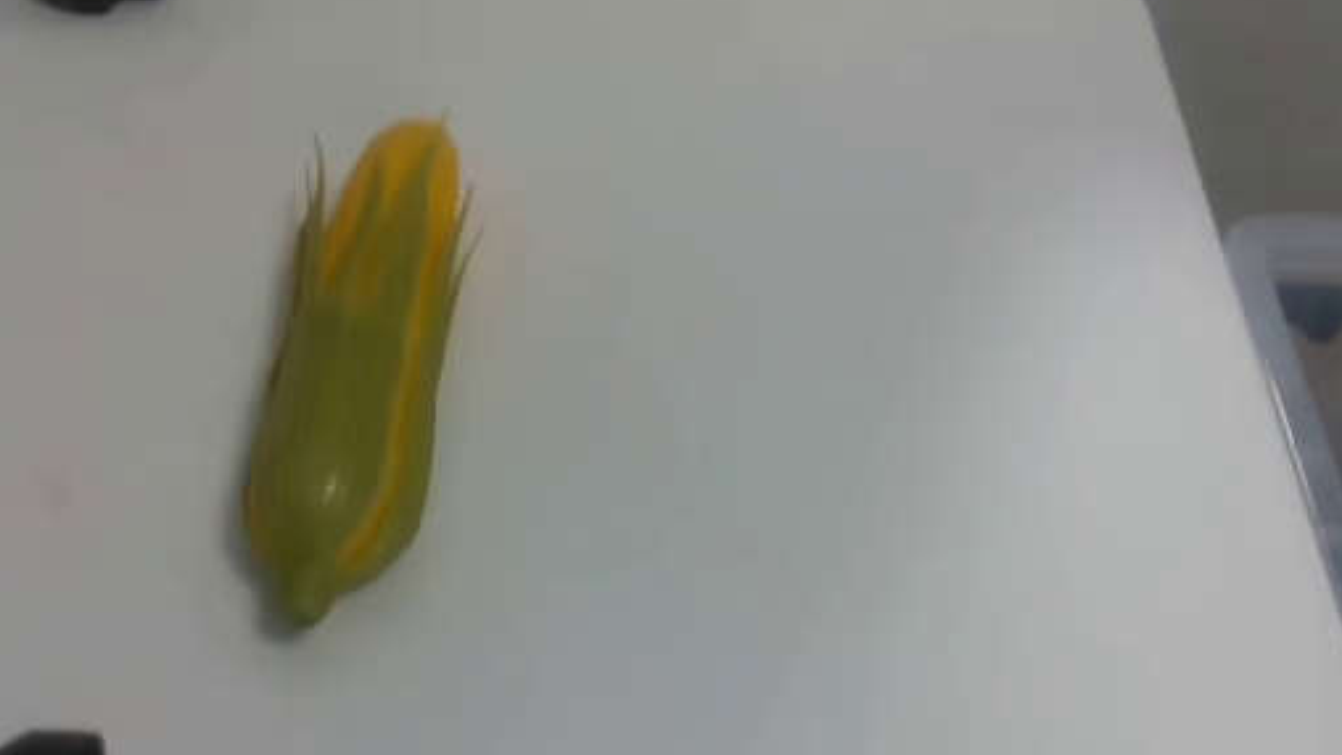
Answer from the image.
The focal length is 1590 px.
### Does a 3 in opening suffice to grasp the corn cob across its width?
Yes

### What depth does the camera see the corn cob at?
18.1 in

